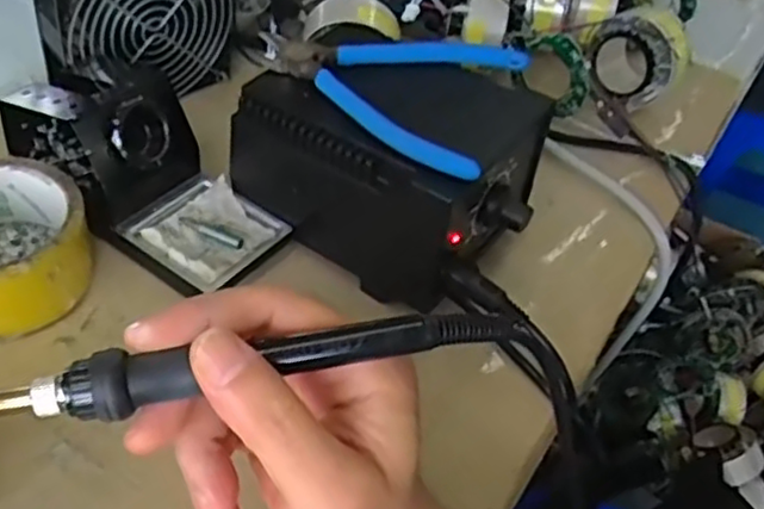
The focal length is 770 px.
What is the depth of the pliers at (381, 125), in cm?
41.2
